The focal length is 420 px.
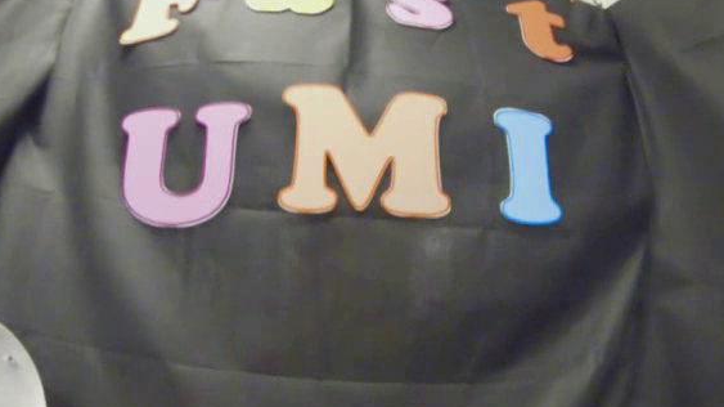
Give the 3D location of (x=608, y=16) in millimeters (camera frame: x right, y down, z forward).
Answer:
(855, -769, 1118)

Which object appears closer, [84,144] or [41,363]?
[41,363]

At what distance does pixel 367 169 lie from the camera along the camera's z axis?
80.9 cm

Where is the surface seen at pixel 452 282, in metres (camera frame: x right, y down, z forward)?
(0.175, 0.169, 0.784)

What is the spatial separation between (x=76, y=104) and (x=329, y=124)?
61.8 cm

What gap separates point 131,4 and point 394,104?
0.782 meters

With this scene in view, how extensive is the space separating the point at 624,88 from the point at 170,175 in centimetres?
122.7

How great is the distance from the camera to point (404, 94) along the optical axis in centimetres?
87.3

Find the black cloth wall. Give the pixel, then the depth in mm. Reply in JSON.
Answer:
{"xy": [316, 340], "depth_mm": 730}

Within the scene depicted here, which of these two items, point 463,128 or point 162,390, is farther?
point 463,128

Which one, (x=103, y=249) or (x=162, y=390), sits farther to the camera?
(x=103, y=249)

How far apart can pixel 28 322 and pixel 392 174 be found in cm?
84.6

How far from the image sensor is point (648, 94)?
3.111 feet

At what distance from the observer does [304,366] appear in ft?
2.347

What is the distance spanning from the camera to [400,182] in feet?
2.657

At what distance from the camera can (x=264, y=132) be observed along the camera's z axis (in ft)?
2.669

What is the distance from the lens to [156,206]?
30.34 inches

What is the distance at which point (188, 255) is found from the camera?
75.0 cm
